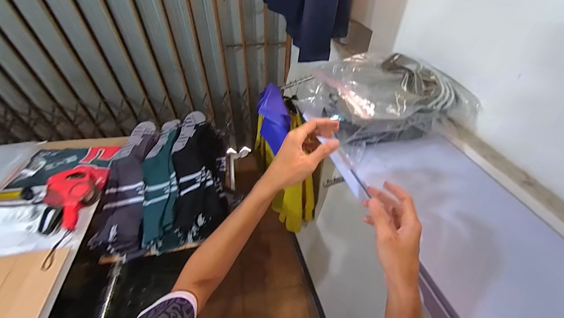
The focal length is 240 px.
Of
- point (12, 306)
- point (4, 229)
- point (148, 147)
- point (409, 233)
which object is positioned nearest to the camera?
point (409, 233)

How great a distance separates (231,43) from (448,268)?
168.8 centimetres

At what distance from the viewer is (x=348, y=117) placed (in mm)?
542

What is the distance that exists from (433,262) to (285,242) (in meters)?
1.30

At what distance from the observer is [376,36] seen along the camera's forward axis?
0.89m

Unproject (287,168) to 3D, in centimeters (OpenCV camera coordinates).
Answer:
(0.9, 1.6, 39.3)

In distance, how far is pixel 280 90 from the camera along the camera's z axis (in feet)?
3.22

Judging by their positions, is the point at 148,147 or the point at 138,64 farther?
the point at 138,64

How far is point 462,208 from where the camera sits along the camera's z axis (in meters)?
0.51

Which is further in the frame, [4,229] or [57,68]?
[57,68]

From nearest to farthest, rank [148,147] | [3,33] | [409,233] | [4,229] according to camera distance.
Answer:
[409,233] → [4,229] → [148,147] → [3,33]

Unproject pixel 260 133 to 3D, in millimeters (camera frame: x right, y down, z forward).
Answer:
(-116, -138, 1288)

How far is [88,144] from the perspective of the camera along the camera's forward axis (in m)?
1.16

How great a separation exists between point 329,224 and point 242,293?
0.73 m

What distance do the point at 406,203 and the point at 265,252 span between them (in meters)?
1.41

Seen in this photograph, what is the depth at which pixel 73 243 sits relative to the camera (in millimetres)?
677

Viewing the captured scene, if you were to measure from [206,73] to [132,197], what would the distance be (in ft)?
3.80

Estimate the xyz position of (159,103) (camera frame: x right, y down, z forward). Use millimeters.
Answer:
(-940, -424, 1841)

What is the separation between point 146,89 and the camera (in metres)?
1.72

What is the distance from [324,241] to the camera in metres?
1.33

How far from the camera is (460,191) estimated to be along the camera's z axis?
532 mm

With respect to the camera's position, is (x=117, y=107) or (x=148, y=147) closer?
(x=148, y=147)

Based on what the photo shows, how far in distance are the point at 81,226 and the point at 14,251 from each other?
0.16 m
